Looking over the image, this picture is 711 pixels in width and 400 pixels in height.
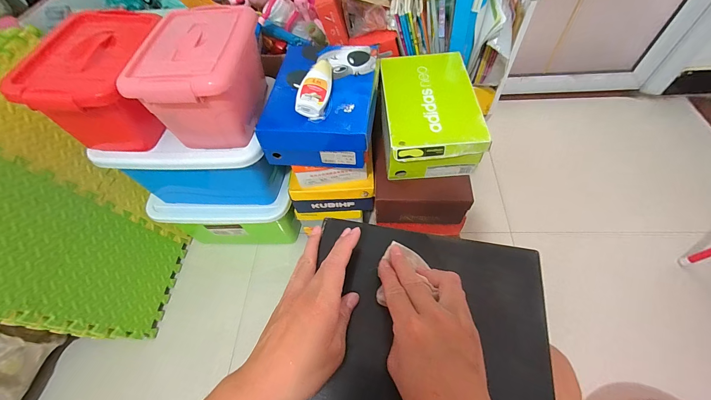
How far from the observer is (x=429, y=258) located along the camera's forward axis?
12.53 inches

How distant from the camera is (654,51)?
1152 mm

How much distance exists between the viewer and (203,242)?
40.83 inches

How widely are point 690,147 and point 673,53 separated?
358mm

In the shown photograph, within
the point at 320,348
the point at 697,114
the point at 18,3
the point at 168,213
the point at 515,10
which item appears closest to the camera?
the point at 320,348

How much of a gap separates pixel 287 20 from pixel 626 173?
4.355 ft

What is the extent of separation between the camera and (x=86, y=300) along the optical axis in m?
0.747

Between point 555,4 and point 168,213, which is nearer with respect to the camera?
point 168,213

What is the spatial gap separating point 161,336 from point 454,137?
1142 millimetres

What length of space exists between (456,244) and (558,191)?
101.6cm

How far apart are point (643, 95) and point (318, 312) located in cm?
167.8

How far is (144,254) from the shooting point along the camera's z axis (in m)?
0.888

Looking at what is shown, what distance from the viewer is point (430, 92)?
2.195 ft

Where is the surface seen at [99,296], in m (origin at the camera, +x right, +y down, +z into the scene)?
(-0.648, 0.245, 0.770)

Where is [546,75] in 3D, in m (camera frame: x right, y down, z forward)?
(0.766, -0.499, 1.222)

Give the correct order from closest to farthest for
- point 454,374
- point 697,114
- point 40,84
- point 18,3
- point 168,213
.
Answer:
point 454,374
point 40,84
point 168,213
point 18,3
point 697,114

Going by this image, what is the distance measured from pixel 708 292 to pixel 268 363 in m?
1.196

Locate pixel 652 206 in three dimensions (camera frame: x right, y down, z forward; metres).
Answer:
(1.008, 0.023, 1.035)

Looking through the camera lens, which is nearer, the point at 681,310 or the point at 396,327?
the point at 396,327

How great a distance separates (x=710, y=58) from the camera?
113.5cm

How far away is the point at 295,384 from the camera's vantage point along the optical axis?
23.5 cm

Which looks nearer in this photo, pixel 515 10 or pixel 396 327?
pixel 396 327

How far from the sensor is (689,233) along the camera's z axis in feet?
3.017
